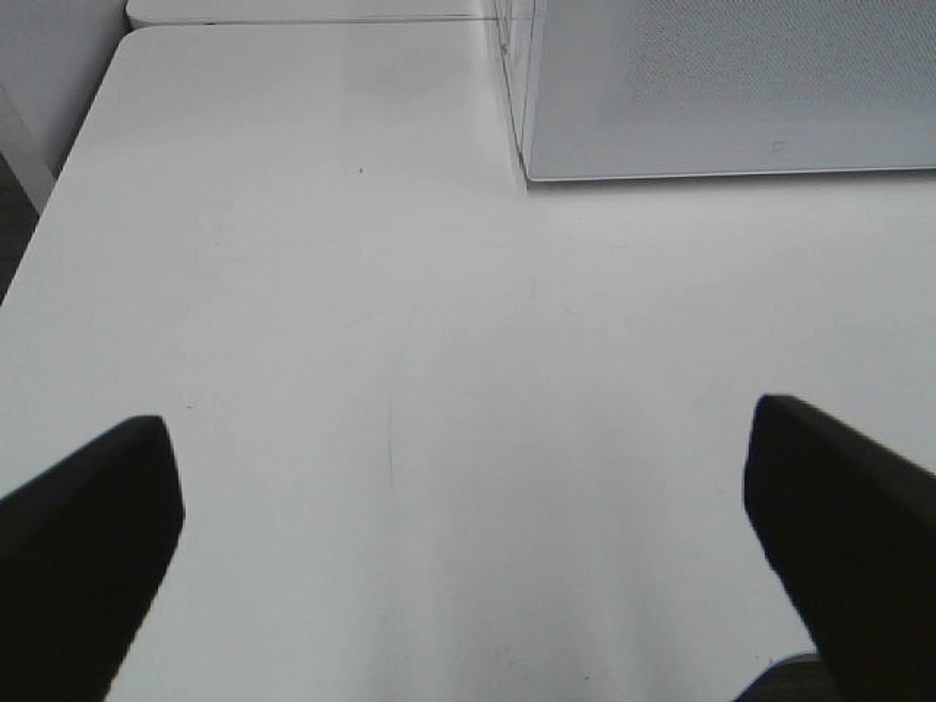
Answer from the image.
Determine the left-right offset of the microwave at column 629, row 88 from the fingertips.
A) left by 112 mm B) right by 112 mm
B
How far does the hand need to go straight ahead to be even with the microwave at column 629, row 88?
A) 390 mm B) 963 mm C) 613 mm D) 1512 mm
A
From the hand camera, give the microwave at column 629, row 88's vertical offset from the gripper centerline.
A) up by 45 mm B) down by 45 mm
A
